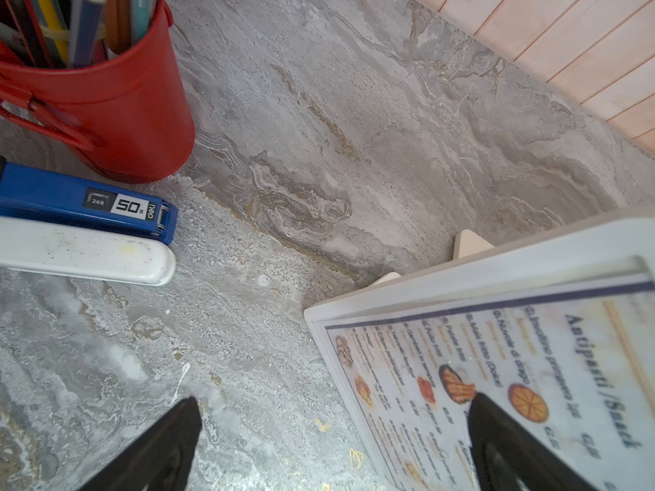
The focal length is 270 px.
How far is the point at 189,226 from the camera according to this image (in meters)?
0.233

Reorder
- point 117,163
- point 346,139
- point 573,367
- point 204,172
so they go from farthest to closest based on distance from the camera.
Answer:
point 346,139, point 204,172, point 117,163, point 573,367

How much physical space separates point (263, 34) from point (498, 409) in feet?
1.115

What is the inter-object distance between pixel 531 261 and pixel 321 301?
157 mm

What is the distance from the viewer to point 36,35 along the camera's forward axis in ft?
0.393

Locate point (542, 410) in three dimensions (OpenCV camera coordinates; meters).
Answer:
(0.096, 0.069, 0.120)

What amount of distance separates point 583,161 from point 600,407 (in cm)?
43.2

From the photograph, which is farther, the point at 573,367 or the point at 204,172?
the point at 204,172

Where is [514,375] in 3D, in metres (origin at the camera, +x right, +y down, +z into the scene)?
(0.087, 0.056, 0.125)

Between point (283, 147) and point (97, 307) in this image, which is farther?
point (283, 147)

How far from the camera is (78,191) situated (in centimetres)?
18.0

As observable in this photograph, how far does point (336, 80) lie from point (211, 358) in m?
0.281

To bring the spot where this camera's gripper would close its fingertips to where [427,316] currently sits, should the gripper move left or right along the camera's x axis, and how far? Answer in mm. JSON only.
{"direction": "right", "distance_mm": 55}

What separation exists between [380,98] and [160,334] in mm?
304

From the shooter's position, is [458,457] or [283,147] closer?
[458,457]

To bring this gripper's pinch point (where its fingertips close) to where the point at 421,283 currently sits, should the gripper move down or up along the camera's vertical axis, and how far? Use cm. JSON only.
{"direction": "up", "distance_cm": 3.3}

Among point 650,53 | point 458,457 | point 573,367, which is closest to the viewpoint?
point 573,367

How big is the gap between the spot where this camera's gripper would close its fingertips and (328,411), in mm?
167

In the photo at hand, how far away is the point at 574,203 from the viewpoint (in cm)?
37.5

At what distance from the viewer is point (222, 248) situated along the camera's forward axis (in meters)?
0.237

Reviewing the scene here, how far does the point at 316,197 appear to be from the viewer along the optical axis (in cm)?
26.9

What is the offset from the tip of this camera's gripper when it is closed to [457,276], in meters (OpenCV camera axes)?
(0.061, -0.038, 0.038)

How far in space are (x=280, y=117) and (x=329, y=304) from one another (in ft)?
0.586

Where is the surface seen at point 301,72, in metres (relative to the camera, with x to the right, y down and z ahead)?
(-0.027, -0.167, 0.289)

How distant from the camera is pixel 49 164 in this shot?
0.214m

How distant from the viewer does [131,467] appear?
0.065 meters

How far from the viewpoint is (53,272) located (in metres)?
0.180
